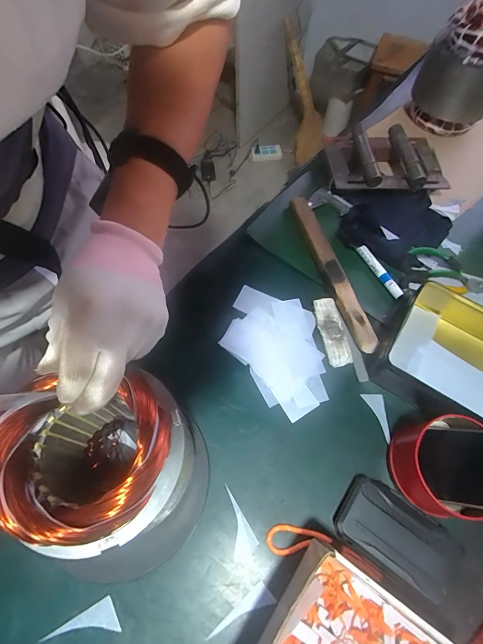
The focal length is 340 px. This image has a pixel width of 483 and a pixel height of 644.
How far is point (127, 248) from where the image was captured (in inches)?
11.18

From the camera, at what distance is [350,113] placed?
61.29 inches

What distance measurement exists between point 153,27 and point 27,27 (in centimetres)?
12.3

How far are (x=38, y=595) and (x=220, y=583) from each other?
0.19 metres

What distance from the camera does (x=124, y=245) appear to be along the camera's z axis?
0.28 metres

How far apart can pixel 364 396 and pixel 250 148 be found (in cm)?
158.9

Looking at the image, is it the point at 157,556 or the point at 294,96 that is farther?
the point at 294,96

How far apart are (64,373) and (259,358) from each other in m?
0.27

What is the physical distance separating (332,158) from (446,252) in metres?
0.24

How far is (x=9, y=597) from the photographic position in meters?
0.36

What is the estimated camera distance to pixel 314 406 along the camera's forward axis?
1.454 feet

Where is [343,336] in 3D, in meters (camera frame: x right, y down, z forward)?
(0.143, 0.021, 0.472)

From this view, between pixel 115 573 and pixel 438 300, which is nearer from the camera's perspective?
pixel 115 573

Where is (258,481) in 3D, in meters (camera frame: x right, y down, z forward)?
(0.020, 0.191, 0.405)

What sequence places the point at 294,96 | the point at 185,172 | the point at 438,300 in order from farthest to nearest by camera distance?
1. the point at 294,96
2. the point at 438,300
3. the point at 185,172

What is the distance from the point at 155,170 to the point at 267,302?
25.8 cm

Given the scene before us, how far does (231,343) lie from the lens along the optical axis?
47.2cm

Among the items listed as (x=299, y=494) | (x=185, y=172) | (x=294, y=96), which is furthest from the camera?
(x=294, y=96)

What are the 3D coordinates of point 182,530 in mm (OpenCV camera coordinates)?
(-65, 226, 368)

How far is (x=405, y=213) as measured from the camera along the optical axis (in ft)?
1.82

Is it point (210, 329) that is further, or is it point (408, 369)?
point (210, 329)

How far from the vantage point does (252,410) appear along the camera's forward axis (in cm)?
44.0

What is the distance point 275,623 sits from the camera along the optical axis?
0.35 metres
